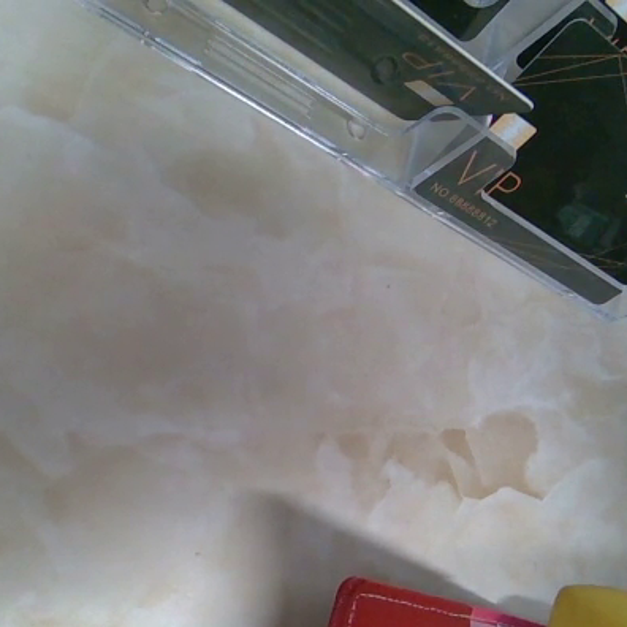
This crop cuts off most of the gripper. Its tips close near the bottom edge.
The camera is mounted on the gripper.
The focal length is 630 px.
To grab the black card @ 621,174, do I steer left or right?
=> To reach the black card @ 621,174, the hand has to go right.
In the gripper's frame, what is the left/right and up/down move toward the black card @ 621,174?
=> Aligning the claw with the black card @ 621,174 in the gripper frame takes 10.5 cm to the right and 5.0 cm up.
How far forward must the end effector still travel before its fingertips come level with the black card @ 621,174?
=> The forward distance from the fingertips along the approach axis to the black card @ 621,174 is 10.9 cm.
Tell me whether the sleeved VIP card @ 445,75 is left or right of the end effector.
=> To center on the sleeved VIP card @ 445,75, the arm must translate right.
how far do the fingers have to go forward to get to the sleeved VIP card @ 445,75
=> Counting only the direction the gripper points, the sleeved VIP card @ 445,75 is ahead of the jaw tips by 8.2 cm.
